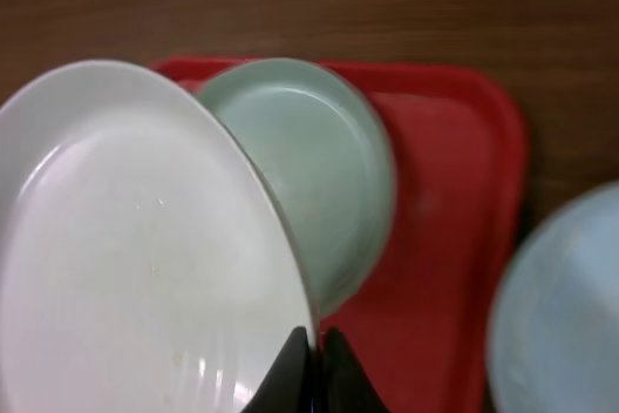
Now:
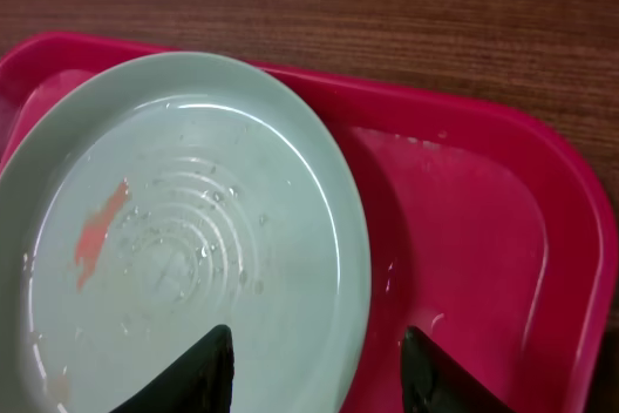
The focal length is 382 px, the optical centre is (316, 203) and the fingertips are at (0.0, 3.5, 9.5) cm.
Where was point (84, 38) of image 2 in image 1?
[192, 58]
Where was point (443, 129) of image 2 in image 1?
[427, 86]
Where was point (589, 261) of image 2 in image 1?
[510, 150]
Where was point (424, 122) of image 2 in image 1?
[415, 83]
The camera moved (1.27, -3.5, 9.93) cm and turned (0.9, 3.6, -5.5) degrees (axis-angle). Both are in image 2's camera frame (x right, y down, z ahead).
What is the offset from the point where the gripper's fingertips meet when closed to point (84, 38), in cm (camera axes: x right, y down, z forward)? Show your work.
In image 1: (192, 58)
Lens distortion: small
Corrected for the turn = (192, 58) rotated by (-0.9, -3.6, 5.5) degrees = (180, 49)
Shift in x = 180 - 84 = 96 px
Pixels from centre = 180 - 316 = -136 px
Depth = (focal length × move right - pixels from centre × move ahead) / shift = (382 × 1.27 - (-136) × 9.93) / 96 = (485.14 - (-1350.48)) / 96 = 1835.62 / 96 = 19.1 cm
Right of the camera ≈ -11.7 cm
Down from the camera ≈ -8.4 cm
From the fingertips = (right, down, depth) - fingertips = (-11.7, -8.4, 19.1) - (0.0, 3.5, 9.5) = (-11.7, -11.9, 9.6) cm
Would the fingertips close on that exact spot? no
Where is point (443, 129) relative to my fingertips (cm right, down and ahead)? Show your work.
In image 1: (427, 86)
Lens distortion: small
Corrected for the turn = (427, 86) rotated by (-0.9, -3.6, 5.5) degrees = (411, 104)
Shift in x = 411 - 443 = -32 px
Pixels from centre = 411 - 316 = 95 px
Depth = (focal length × move right - pixels from centre × move ahead) / shift = (382 × 1.27 - 95 × 9.93) / (-32) = (485.14 - 943.35) / (-32) = -458.21 / (-32) = 14.3 cm
Right of the camera = (x - centre x) × depth / focal length = (443 - 316) × 14.3 / 382 = 4.8 cm
Down from the camera = (y - centre y) × depth / focal length = (129 - 203) × 14.3 / 382 = -2.8 cm
From the fingertips = (right, down, depth) - fingertips = (4.8, -2.8, 14.3) - (0.0, 3.5, 9.5) = (4.8, -6.3, 4.8) cm
Would the fingertips close on that exact spot? no
